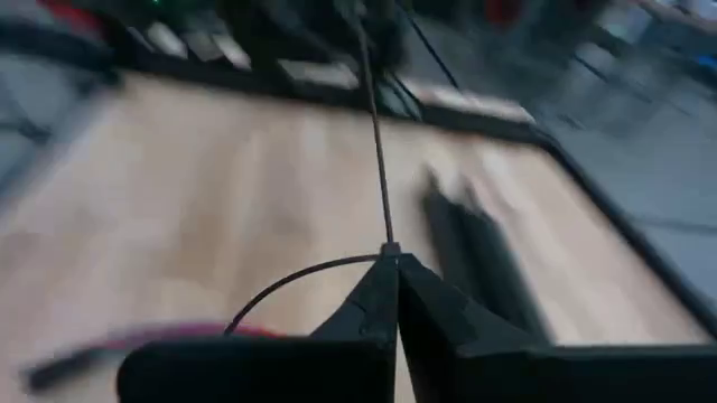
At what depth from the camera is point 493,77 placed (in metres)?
3.017

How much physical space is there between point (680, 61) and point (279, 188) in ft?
12.389

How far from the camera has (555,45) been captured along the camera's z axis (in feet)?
9.942

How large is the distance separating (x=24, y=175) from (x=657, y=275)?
735mm

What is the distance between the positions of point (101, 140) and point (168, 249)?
0.590 feet

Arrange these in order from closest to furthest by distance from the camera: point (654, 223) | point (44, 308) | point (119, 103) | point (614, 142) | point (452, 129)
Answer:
1. point (44, 308)
2. point (119, 103)
3. point (452, 129)
4. point (654, 223)
5. point (614, 142)

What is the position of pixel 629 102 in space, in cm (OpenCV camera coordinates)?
(241.9, -91.1, 324.3)

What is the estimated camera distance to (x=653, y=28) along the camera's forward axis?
274.0 cm

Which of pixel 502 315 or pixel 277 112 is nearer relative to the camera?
pixel 502 315

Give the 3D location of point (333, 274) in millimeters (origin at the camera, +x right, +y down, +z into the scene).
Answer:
(-27, 68, 345)

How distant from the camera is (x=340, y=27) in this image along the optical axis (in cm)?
33.6

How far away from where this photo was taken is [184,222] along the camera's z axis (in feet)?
1.130

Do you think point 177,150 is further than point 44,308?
Yes

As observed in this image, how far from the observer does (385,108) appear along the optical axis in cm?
60.6

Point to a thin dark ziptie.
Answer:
[379,150]

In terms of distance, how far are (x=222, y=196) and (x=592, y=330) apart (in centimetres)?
41.5

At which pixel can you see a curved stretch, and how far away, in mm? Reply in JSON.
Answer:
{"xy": [280, 284], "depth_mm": 321}

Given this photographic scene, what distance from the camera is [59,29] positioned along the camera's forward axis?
1.634 feet

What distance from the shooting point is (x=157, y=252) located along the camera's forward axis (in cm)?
31.2
